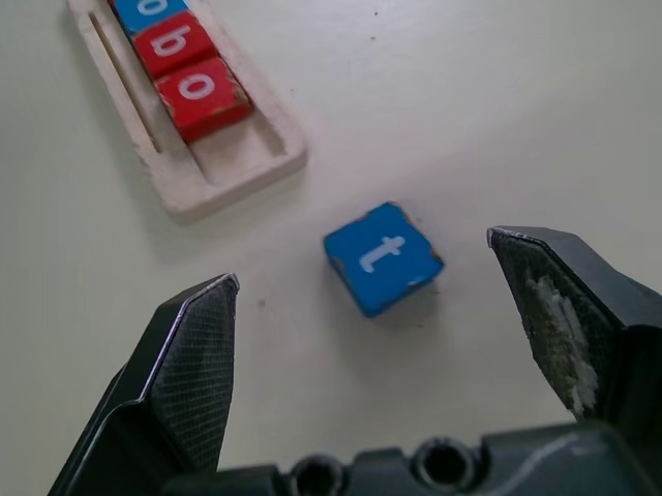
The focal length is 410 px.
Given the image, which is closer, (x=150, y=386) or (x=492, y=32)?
(x=150, y=386)

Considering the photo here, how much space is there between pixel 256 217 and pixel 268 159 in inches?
0.97

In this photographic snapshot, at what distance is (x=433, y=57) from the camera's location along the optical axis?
0.616 feet

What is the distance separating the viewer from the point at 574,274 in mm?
69

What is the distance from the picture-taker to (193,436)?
70mm

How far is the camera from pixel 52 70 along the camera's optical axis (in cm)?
17.3

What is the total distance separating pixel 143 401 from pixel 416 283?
0.283 ft

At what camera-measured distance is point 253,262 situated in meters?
0.141

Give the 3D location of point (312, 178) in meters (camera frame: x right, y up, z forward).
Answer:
(-0.005, 0.027, 0.159)

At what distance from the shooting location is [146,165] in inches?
5.94

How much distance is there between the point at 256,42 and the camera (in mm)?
188

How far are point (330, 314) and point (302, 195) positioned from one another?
4.8 cm

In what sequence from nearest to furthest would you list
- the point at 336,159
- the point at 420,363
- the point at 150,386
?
1. the point at 150,386
2. the point at 420,363
3. the point at 336,159

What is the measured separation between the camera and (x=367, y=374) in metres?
0.124

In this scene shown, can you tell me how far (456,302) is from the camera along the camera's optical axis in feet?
0.441

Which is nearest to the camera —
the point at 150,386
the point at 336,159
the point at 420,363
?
the point at 150,386

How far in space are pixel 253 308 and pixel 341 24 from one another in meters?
0.146

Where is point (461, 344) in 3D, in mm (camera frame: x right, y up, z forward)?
(43, -30, 128)

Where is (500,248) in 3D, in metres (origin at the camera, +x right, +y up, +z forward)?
(0.042, 0.000, 0.098)

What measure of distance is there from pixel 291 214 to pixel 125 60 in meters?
0.103

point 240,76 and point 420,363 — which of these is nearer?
point 420,363

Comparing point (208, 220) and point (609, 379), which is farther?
point (208, 220)

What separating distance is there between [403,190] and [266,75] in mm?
81
